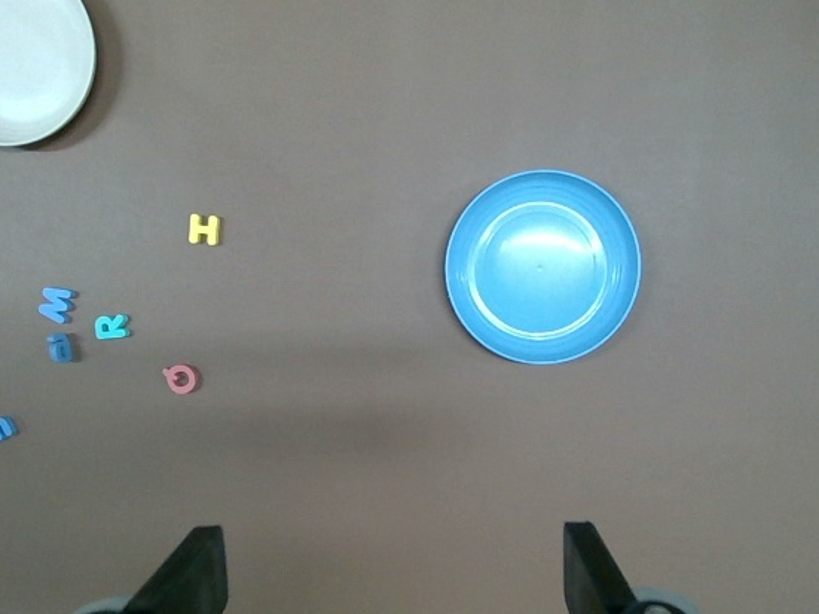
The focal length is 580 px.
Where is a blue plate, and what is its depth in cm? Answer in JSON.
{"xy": [541, 260], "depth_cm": 60.2}
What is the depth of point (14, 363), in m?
0.650
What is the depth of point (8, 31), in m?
0.609
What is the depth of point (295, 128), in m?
0.609
